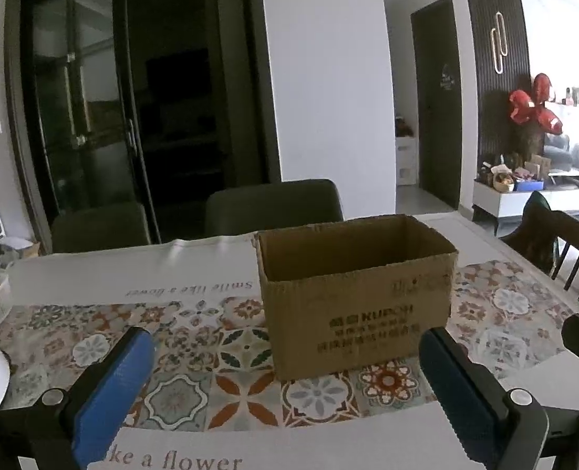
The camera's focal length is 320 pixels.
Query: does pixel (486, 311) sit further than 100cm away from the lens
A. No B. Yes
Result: A. No
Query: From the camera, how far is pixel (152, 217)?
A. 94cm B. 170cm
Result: B. 170cm
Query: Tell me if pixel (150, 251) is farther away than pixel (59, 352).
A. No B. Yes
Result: B. Yes
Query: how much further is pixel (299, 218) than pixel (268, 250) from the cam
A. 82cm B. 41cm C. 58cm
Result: B. 41cm
